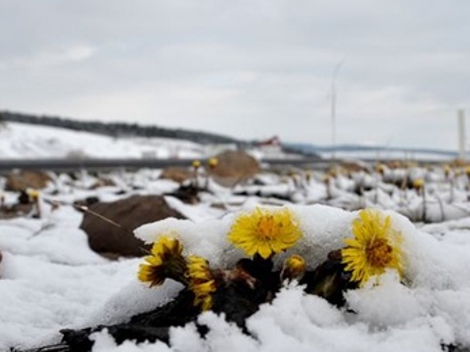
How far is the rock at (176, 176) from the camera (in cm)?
587.5
